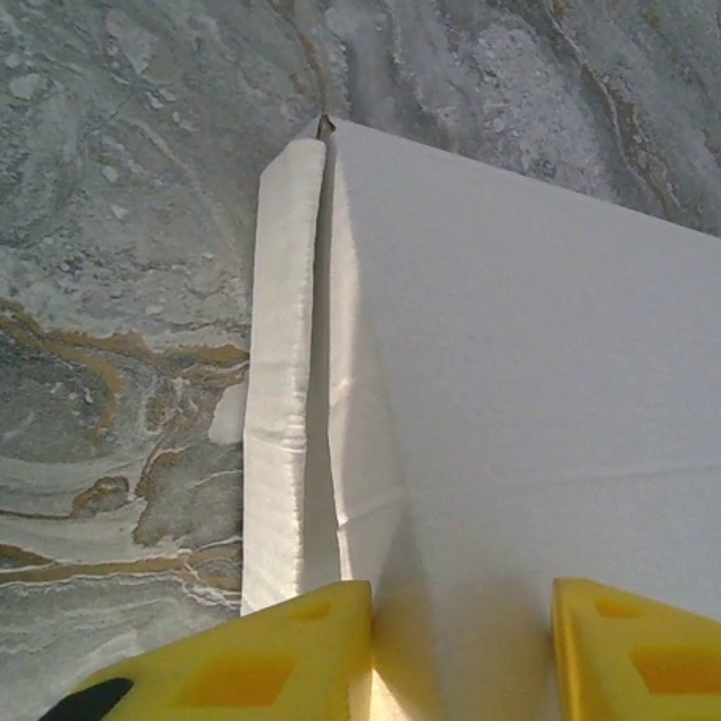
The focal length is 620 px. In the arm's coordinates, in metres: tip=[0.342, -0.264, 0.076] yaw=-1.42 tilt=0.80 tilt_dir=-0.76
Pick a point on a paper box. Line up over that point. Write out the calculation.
Paper box: at (522, 383)
Going straight down, the gripper lands at: (459, 613)
Gap right in the image ≈ 0.023 m
Gap up in the image ≈ 0.035 m
Image right, in the arm's axes = (cos(yaw), sin(yaw)) = (cos(-1.42), sin(-1.42)) = (0.150, -0.989)
Image up, in the arm's axes = (-sin(yaw), cos(yaw)) = (0.989, 0.150)
Move = gap right * image right + gap up * image up = 0.023 * (0.150, -0.989) + 0.035 * (0.989, 0.150) = (0.038, -0.017) m
New position = tip + move = (0.342, -0.264) + (0.038, -0.017) = (0.380, -0.281) m
Length of the move = sqrt(0.038^2 + (-0.017)^2) = 0.042 m
Lined up before moving (within 0.02 m)? 0.042 >= 0.02, so no
